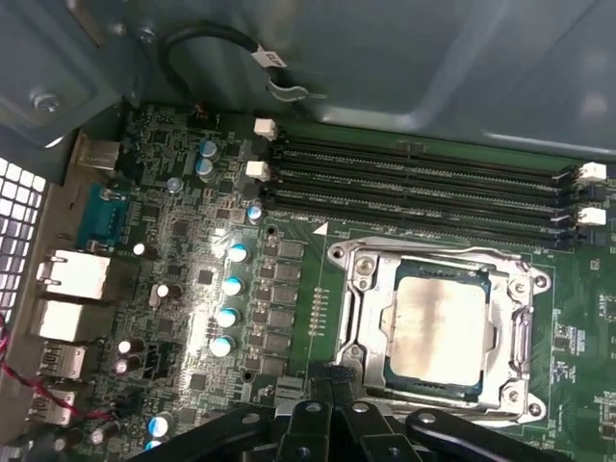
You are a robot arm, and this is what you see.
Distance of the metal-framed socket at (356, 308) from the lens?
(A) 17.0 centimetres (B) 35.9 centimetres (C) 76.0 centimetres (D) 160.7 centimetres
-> (A)
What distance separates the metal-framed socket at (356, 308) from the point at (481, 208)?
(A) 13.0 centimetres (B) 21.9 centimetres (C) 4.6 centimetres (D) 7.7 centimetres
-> (D)
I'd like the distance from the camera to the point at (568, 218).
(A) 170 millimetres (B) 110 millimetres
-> (A)
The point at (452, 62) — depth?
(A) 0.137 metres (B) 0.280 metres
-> (A)
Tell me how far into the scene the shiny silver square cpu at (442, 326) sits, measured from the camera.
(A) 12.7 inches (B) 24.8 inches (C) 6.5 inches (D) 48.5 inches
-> (C)
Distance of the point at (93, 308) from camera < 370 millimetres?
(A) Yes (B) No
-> (A)
